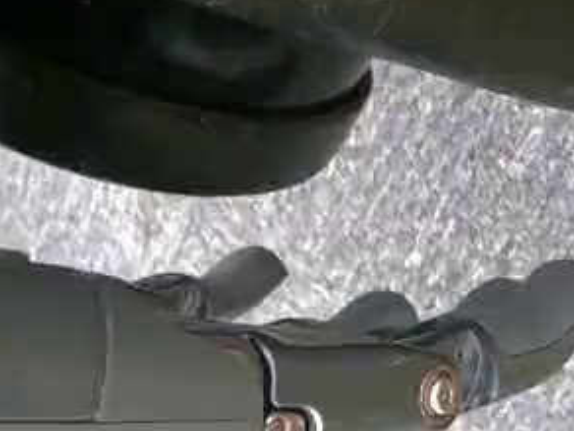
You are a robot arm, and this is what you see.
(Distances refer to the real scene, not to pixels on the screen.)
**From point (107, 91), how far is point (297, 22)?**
Looks like 25 millimeters.

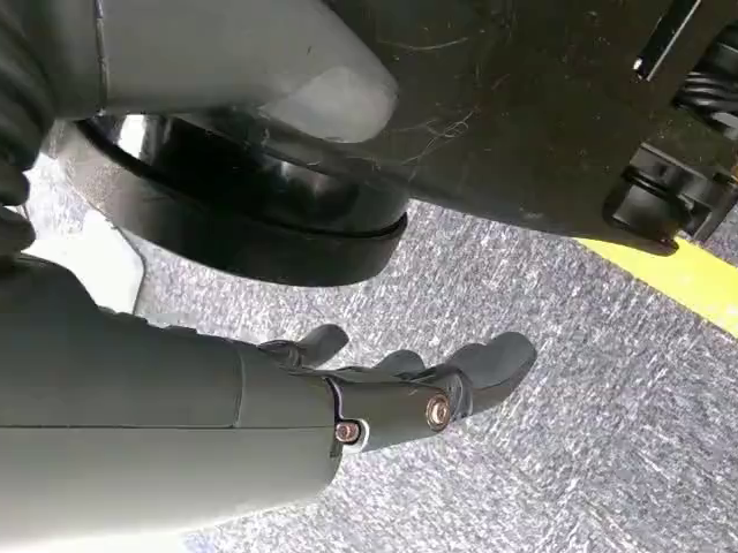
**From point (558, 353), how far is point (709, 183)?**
Looks like 200 millimeters.

